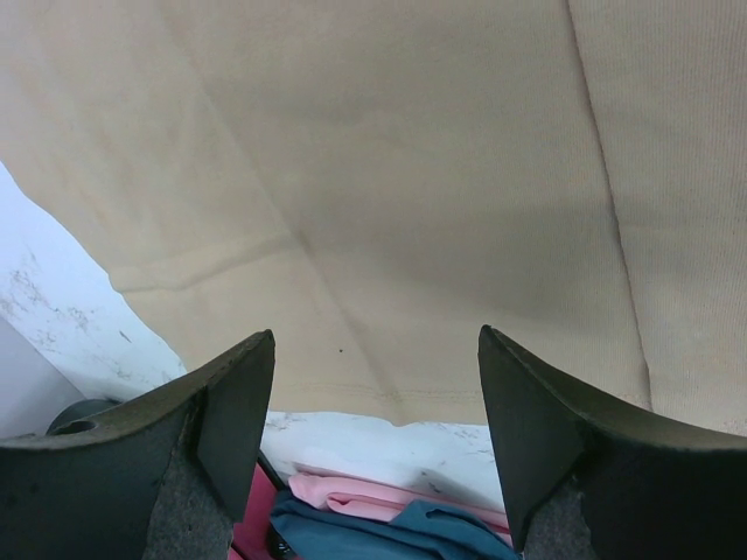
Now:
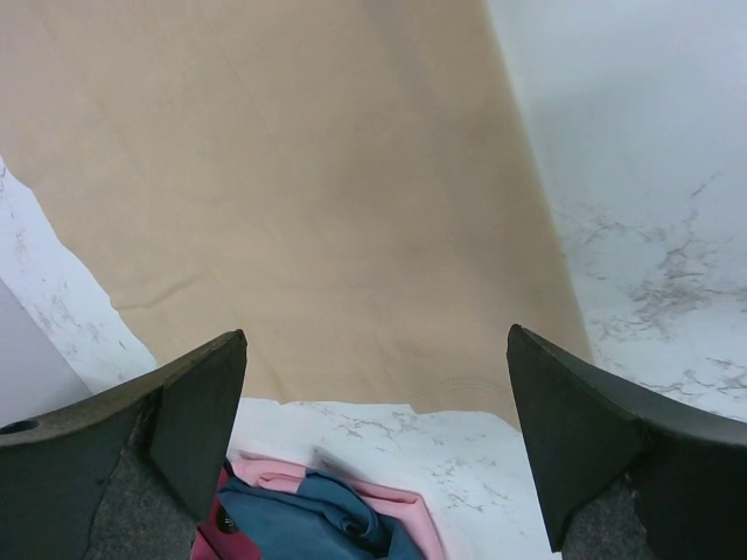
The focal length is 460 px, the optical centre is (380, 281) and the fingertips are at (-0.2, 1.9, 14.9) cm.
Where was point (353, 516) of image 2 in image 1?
[485, 558]
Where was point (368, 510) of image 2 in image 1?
[506, 550]
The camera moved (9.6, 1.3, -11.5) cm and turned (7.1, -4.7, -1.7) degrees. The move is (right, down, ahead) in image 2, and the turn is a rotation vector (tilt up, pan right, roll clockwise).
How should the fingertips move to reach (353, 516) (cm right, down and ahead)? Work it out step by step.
Same point in image 1: (485, 558)
Lens distortion: small
Corrected for the turn = (485, 558) rotated by (-7.1, 4.7, 1.7) degrees = (527, 654)
Shift in x = 527 - 353 = 174 px
Pixels from centre = 527 - 380 = 147 px
Depth = (focal length * move right - pixels from centre * move ahead) / shift = (460 * 9.6 - 147 * (-11.5)) / 174 = (4416 - (-1690.5)) / 174 = 6106.5 / 174 = 35.1 cm
Right of the camera ~ -2.1 cm
Down from the camera ~ 18.1 cm
From the fingertips = (right, down, depth) - fingertips = (-2.1, 18.1, 35.1) - (-0.2, 1.9, 14.9) = (-1.9, 16.2, 20.2) cm
Between the fingers? no
